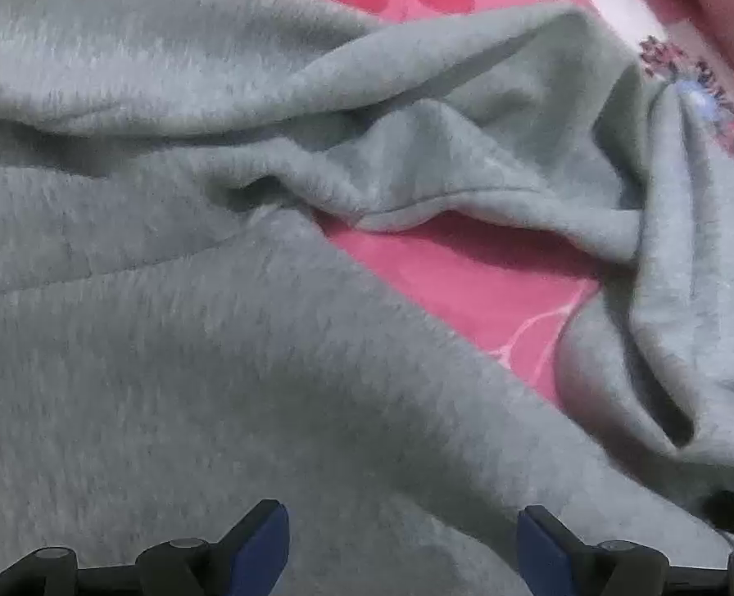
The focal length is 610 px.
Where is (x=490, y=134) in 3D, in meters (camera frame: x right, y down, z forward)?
(0.057, -0.078, 0.277)

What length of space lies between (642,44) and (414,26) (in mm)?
282

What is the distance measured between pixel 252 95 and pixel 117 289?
0.086 meters

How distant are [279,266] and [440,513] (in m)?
0.095

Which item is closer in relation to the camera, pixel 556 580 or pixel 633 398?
pixel 556 580

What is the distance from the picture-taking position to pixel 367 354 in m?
0.184

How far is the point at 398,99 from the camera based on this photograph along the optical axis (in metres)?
0.241

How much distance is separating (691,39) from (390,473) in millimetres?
490

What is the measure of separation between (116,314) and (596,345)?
0.187 m

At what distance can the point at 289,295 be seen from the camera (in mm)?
189

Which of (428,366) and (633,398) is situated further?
(633,398)

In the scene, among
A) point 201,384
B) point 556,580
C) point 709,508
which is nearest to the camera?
point 556,580

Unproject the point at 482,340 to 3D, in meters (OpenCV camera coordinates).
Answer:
(0.046, 0.016, 0.238)

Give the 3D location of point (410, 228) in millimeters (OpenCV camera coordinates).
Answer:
(17, -28, 244)

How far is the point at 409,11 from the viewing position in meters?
0.325

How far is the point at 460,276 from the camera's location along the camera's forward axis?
247 millimetres

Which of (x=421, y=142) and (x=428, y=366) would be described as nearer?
(x=428, y=366)

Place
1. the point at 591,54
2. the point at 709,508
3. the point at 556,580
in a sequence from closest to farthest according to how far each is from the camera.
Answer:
the point at 556,580 → the point at 709,508 → the point at 591,54

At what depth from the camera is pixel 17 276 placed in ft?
0.565

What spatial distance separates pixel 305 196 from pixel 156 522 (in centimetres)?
12.6

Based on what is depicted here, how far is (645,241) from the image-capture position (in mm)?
269

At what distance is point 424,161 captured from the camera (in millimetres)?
245

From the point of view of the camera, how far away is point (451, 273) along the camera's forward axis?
0.805 feet
